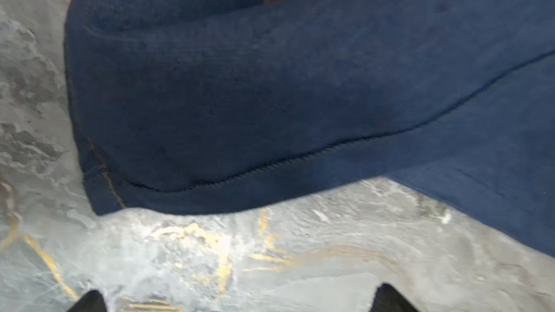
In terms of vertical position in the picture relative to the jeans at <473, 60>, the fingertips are further down.
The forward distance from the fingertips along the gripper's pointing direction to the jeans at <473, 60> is 1.2 centimeters.
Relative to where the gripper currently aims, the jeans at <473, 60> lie 5.7 centimeters to the right and 6.6 centimeters up.
